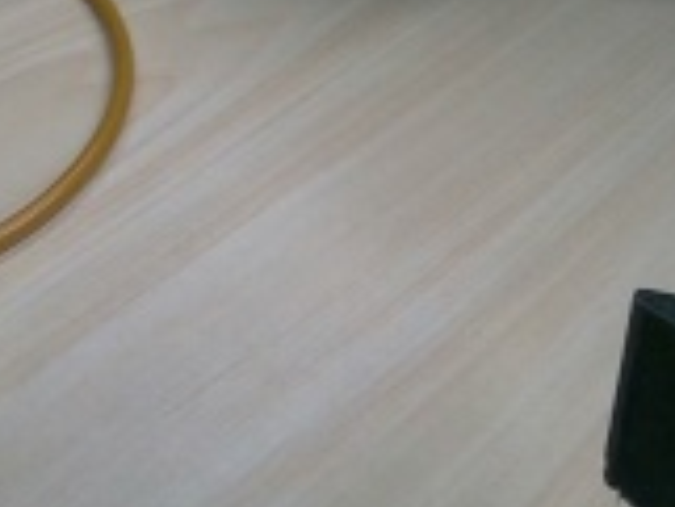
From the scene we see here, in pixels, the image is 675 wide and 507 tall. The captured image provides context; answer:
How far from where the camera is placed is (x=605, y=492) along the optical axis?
17.7 cm

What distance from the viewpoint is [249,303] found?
0.19 metres

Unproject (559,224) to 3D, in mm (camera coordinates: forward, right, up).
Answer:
(225, 51, 7)

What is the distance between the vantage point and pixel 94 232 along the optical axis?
197 mm

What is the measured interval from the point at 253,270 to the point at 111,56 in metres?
0.08

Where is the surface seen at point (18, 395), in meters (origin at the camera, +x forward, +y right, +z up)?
(0.166, -0.061, -0.027)

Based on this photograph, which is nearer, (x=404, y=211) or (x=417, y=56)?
(x=404, y=211)

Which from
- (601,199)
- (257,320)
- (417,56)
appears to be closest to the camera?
(257,320)

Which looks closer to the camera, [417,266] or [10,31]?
[417,266]

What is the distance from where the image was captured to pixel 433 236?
0.21 meters

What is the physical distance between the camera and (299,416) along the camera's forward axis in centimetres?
17.5

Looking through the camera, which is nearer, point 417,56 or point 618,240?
point 618,240

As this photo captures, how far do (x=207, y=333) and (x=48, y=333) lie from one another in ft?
0.11

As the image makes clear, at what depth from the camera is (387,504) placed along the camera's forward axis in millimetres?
167

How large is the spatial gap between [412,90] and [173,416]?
0.12 metres

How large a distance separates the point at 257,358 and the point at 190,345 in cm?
1.4

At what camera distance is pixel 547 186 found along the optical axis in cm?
23.3

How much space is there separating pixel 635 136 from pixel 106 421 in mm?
160

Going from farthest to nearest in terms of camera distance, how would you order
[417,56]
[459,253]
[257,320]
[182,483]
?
1. [417,56]
2. [459,253]
3. [257,320]
4. [182,483]

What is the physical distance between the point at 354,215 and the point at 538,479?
0.237 feet

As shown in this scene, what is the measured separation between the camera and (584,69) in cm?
26.9

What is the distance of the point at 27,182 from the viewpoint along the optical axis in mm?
203

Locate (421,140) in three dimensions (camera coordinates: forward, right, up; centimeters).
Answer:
(23.7, 2.0, 2.8)
